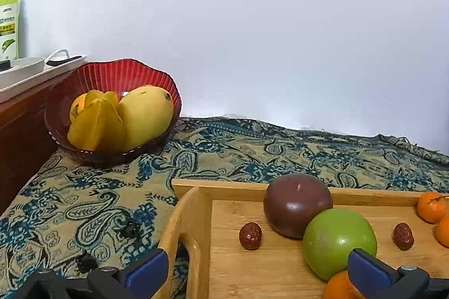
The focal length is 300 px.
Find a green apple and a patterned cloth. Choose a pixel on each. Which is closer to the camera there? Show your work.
Green apple: pixel (339, 231), depth ≈ 20.5 cm
Patterned cloth: pixel (74, 207), depth ≈ 27.8 cm
Depths: 20.5 < 27.8
Answer: green apple
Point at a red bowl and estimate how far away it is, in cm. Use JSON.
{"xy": [120, 76], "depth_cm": 45.4}
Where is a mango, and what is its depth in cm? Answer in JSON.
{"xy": [146, 112], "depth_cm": 35.8}
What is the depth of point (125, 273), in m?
0.102
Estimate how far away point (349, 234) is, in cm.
20.4
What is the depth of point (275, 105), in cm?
63.1
